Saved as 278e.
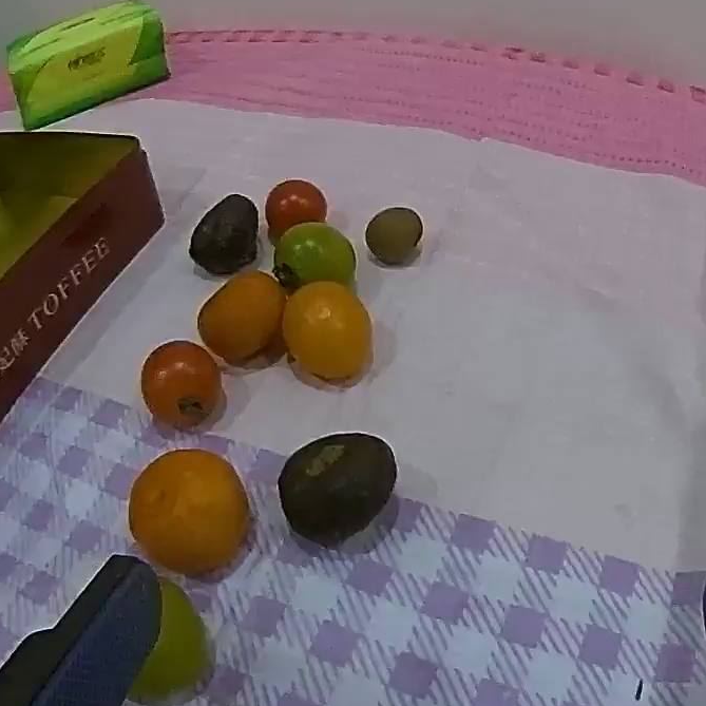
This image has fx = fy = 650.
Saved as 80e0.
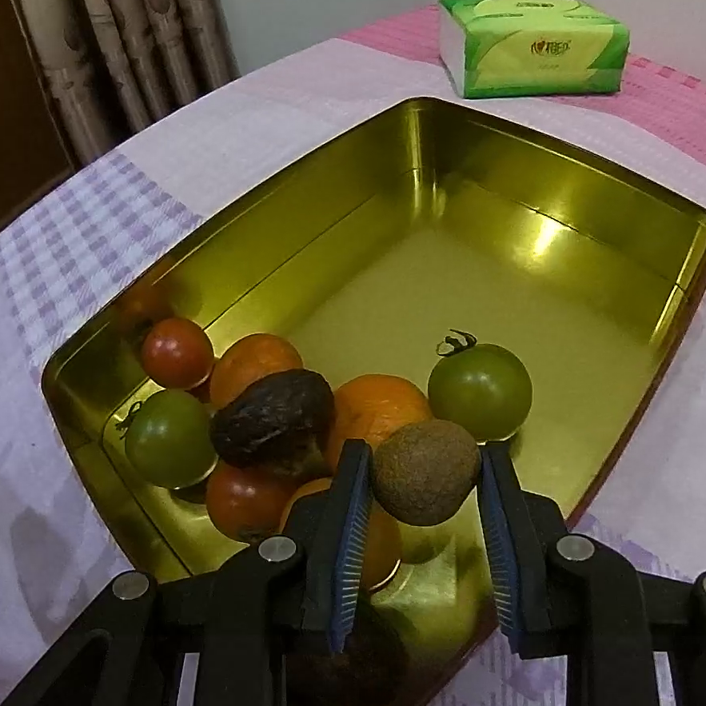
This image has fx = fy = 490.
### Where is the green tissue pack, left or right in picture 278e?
left

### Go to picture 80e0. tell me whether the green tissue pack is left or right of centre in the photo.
right

